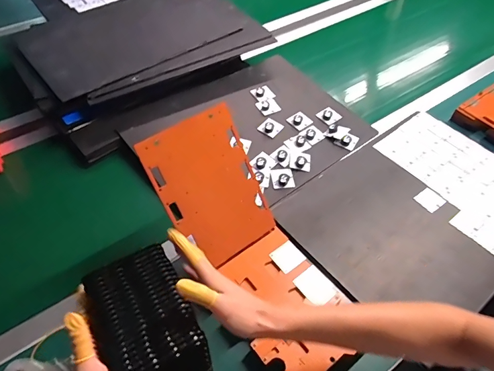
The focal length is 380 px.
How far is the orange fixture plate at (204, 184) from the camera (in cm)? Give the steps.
Edge pixels: (177, 123), (240, 251)
True size ≈ 23.2 cm
Apparent size = sqrt((240 - 177)^2 + (251 - 123)^2) = 143 px
Distance from the camera = focal length * true size / apparent size = 380 * 23.2 / 143 = 61.7 cm
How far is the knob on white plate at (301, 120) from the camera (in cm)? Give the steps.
Edge pixels: (286, 119), (313, 122)
True size ≈ 6.4 cm
Apparent size = sqrt((313 - 286)^2 + (122 - 119)^2) = 27 px
Distance from the camera = focal length * true size / apparent size = 380 * 6.4 / 27 = 90.1 cm
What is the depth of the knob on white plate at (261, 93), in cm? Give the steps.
Edge pixels: (250, 90), (275, 96)
True size ≈ 6.6 cm
Apparent size = sqrt((275 - 250)^2 + (96 - 90)^2) = 26 px
Distance from the camera = focal length * true size / apparent size = 380 * 6.6 / 26 = 96.5 cm
